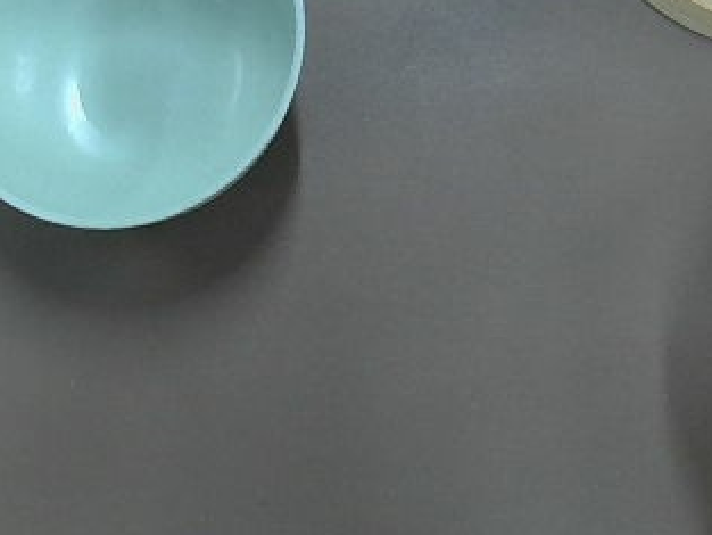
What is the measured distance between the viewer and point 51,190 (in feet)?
1.235

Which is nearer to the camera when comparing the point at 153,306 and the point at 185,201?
the point at 185,201

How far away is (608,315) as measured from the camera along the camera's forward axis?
1.293 feet

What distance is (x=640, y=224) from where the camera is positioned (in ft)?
1.305

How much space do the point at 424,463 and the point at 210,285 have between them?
4.14 inches

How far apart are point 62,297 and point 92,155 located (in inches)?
2.21

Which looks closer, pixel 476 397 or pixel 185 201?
pixel 185 201

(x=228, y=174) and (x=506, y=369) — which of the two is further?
(x=506, y=369)

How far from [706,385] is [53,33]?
0.909ft

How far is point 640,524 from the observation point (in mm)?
384

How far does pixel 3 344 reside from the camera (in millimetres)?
402

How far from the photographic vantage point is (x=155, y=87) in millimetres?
405

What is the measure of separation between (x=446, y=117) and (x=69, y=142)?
14.5 centimetres

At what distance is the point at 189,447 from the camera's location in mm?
394

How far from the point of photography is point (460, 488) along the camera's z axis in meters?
0.389

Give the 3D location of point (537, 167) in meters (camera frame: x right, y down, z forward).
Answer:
(0.068, -0.038, 0.402)

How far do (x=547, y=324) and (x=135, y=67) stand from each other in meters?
0.185

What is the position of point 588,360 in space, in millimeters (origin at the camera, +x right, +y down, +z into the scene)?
(85, 34, 392)

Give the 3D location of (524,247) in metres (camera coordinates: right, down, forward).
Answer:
(0.063, -0.008, 0.399)

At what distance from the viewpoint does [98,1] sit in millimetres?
404

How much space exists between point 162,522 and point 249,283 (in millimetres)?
96
